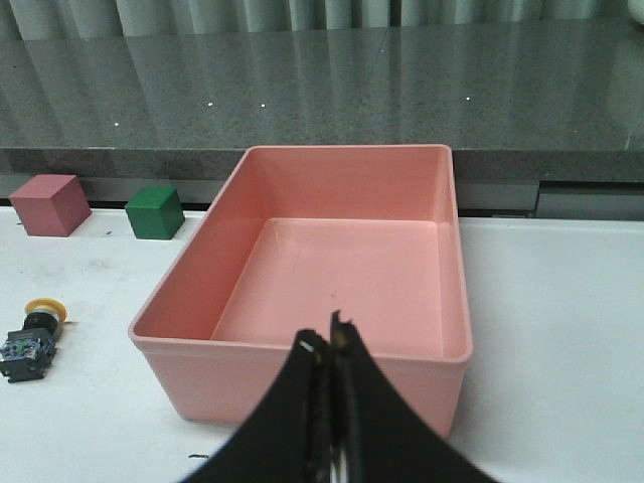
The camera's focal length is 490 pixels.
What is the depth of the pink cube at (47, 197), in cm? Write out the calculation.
True size ~ 9.5 cm
Edges: (36, 175), (68, 236)
Size in the image = sqrt((68 - 36)**2 + (236 - 175)**2) = 69 px
Distance from the camera = focal length * true size / size in the image = 490 * 9.5 / 69 = 67.5 cm
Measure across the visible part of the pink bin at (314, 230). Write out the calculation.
True size ~ 23.8 cm
Edges: (155, 290), (465, 290)
Size in the image = 465 - 155 = 310 px
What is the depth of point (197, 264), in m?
0.453
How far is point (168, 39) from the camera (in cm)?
114.9
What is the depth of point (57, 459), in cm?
39.1
